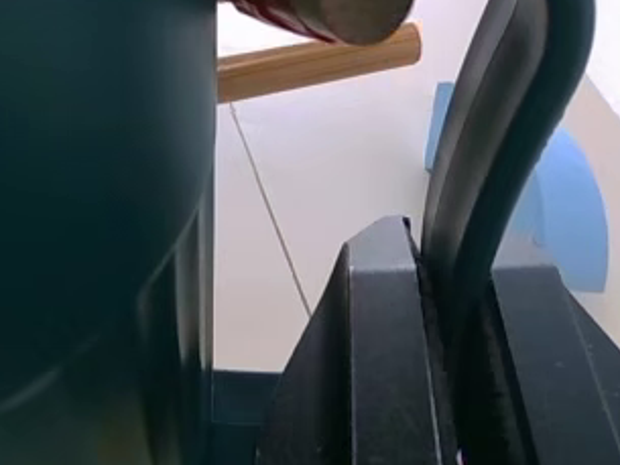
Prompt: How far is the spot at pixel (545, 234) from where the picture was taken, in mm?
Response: 396 mm, roughly.

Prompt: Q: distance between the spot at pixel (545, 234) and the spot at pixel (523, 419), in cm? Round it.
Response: It's about 35 cm.

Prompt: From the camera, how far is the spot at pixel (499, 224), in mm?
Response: Looks like 67 mm.

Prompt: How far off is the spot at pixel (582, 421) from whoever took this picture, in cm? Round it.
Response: 6 cm from the camera.

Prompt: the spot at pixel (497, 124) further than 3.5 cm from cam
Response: yes

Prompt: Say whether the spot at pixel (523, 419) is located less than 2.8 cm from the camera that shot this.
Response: no

